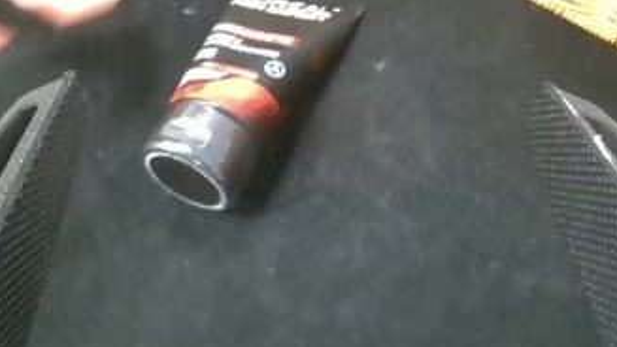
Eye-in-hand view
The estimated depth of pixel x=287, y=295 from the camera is 10.7 inches.
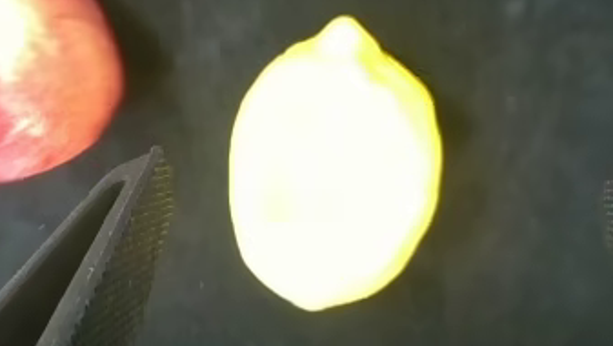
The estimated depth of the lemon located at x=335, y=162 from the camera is 6.0 inches.
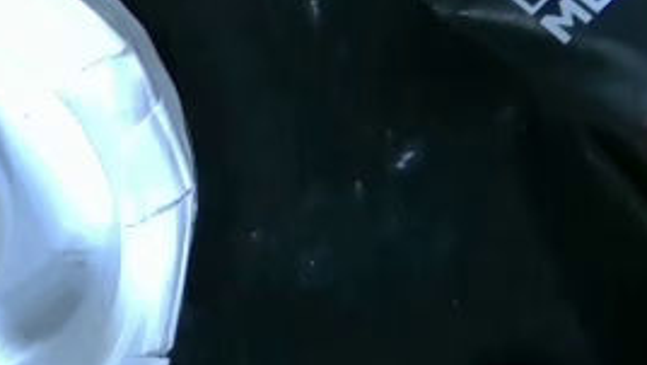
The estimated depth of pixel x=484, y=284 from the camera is 6.9 inches.
